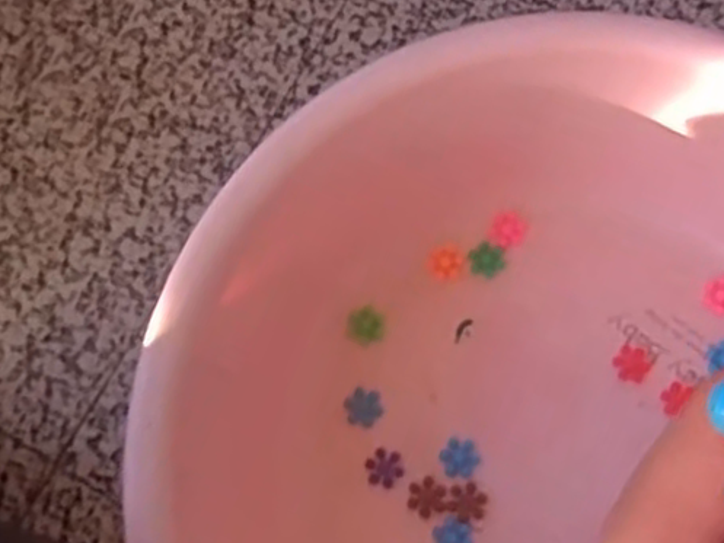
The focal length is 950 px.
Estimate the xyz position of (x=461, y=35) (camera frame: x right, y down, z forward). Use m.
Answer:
(0.058, -0.138, 0.543)

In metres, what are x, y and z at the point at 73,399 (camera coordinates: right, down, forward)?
(-0.202, 0.089, 0.686)

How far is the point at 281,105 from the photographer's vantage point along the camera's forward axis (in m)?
0.72

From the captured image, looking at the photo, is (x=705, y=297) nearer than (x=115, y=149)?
Yes

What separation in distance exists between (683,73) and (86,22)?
0.46 meters

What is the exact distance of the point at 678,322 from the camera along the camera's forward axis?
0.66 metres

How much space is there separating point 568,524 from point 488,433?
80 mm

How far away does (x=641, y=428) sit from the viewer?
25.93 inches

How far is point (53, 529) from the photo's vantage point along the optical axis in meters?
0.67

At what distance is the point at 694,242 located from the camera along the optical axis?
0.66 meters

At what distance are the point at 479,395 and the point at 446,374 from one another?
27mm

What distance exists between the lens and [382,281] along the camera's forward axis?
672 millimetres

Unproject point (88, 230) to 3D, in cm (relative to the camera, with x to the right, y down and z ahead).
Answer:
(-20.2, -3.1, 71.3)

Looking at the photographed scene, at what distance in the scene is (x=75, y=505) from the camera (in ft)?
2.20

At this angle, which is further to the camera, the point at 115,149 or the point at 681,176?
the point at 115,149

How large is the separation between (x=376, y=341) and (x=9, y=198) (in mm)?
298

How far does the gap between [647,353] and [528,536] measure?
0.15 meters

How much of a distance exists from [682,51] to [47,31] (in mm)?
491

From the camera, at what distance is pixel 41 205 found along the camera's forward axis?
720 mm

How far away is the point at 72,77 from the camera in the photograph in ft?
2.43

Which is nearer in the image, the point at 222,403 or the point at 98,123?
the point at 222,403
